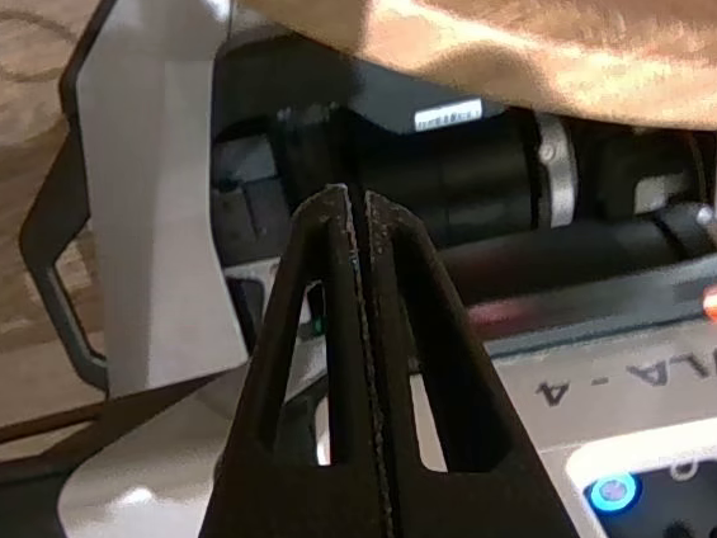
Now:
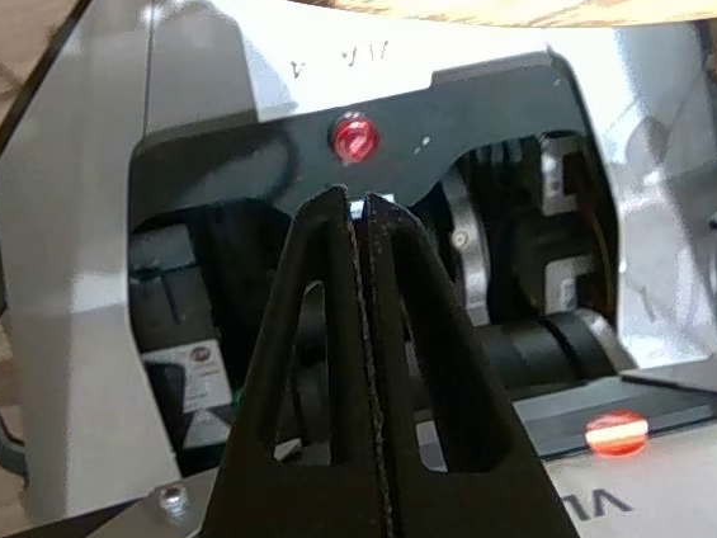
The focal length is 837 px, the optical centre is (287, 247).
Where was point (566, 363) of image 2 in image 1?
[668, 249]
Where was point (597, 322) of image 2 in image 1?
[702, 212]
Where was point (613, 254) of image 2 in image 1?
[710, 164]
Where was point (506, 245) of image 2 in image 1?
[594, 164]
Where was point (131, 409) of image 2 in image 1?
[212, 321]
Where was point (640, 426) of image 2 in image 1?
out of view
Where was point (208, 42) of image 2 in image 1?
out of view
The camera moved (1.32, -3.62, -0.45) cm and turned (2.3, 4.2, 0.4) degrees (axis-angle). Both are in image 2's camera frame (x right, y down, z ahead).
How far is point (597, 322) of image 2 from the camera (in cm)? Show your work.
Same point in image 1: (702, 212)
Lens distortion: small
Without the rotation = (702, 212) rotated by (-2.3, -4.2, -0.4) degrees = (628, 244)
Shift in y = 244 - 322 = -78 px
Pixels from centre = 244 - 247 = -3 px
Depth = (focal length × move down - pixels from centre × move ahead) / shift = (837 × (-3.62) - (-3) × (-0.45)) / (-78) = (-3029.94 - 1.35) / (-78) = -3031.29 / (-78) = 38.9 cm
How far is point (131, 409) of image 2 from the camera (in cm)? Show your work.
Same point in image 1: (212, 321)
Lens distortion: small
Without the rotation = (212, 321) rotated by (-2.3, -4.2, -0.4) degrees = (150, 357)
Shift in y = 357 - 409 = -52 px
Pixels from centre = 357 - 247 = 110 px
Depth = (focal length × move down - pixels from centre × move ahead) / shift = (837 × (-3.62) - 110 × (-0.45)) / (-52) = (-3029.94 - (-49.5)) / (-52) = -2980.44 / (-52) = 57.3 cm
